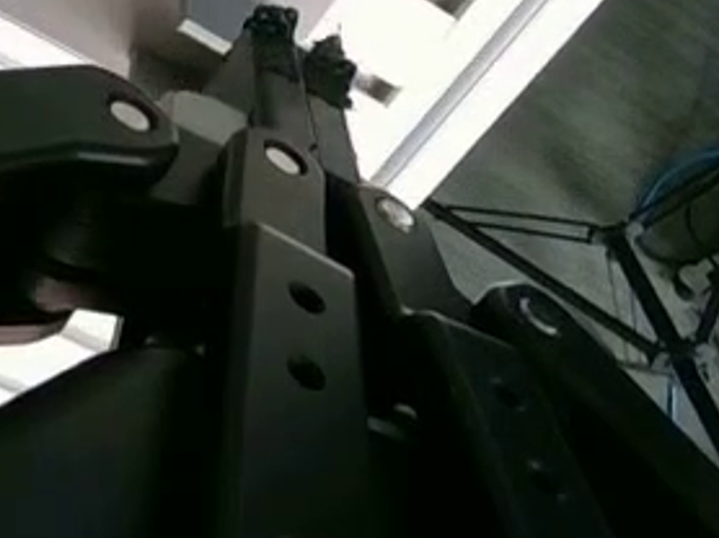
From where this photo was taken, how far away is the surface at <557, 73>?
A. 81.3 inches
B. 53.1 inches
B.
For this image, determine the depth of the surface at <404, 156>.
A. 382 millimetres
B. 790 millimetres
A.
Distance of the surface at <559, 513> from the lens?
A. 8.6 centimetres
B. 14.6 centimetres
A.
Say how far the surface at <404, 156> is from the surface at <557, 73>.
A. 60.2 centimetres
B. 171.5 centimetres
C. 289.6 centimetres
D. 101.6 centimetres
D.
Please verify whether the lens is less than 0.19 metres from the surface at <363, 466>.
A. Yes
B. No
A.
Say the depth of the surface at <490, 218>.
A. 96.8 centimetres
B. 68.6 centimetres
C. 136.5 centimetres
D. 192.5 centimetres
C.
